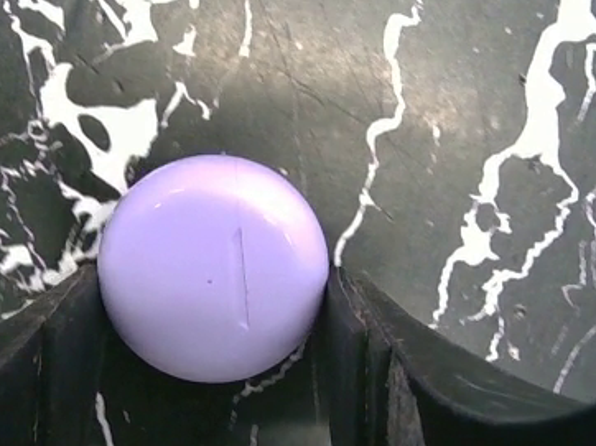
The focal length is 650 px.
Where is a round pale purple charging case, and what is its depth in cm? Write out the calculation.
Position in the image: (211, 265)
Edge pixels: (162, 368), (263, 167)
Apparent size = √((263 − 162)² + (368 − 167)²) = 225 px
Physical size ≈ 4.7 cm
Distance = focal length × physical size / apparent size = 650 × 4.7 / 225 = 13.6 cm
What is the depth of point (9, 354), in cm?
9.0
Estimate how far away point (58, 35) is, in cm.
14.5
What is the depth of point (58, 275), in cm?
15.2
